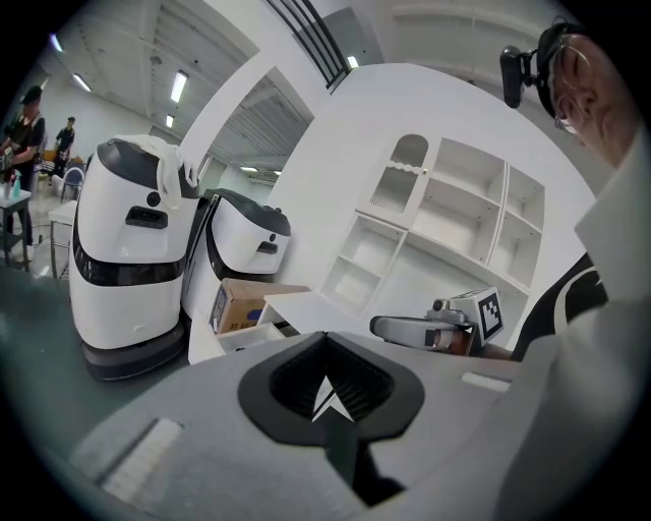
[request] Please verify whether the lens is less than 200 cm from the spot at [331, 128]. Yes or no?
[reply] Yes
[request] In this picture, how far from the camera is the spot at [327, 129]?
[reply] 138 cm
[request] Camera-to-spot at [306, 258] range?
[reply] 126 cm
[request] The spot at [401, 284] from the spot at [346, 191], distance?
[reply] 81 cm
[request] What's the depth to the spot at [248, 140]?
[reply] 315 cm
